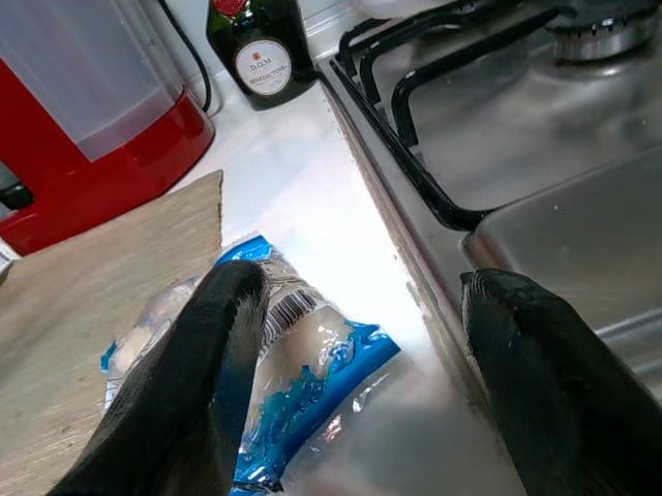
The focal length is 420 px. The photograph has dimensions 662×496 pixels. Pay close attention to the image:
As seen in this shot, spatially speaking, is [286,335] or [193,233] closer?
[286,335]

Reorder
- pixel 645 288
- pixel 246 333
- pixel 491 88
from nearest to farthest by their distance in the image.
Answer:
pixel 246 333 < pixel 645 288 < pixel 491 88

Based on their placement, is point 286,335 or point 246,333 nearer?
point 246,333

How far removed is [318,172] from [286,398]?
190 millimetres

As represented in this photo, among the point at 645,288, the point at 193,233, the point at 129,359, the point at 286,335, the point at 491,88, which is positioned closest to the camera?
the point at 645,288

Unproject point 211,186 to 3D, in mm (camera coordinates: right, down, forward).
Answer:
(-99, -48, 345)

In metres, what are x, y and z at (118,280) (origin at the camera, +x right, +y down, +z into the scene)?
(-0.142, 0.024, 0.276)

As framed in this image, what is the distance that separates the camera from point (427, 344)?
0.456ft

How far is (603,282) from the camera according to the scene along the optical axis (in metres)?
0.115

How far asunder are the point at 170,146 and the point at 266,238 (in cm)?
20.2

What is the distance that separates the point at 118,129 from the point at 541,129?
32.5 cm

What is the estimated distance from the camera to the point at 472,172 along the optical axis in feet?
0.618

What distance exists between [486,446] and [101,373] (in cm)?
17.5

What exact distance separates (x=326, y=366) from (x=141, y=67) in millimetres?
354

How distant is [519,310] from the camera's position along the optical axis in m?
0.078

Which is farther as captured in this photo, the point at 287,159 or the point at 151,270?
the point at 287,159

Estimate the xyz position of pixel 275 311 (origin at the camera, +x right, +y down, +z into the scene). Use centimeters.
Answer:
(-2.0, 2.4, 14.8)

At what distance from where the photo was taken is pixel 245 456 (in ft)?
0.392

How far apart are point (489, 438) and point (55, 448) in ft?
0.560

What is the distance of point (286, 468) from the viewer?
12.7cm

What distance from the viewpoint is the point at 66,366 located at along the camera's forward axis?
21.8 cm

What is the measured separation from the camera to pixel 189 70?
0.506 m

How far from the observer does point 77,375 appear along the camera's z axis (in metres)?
0.207
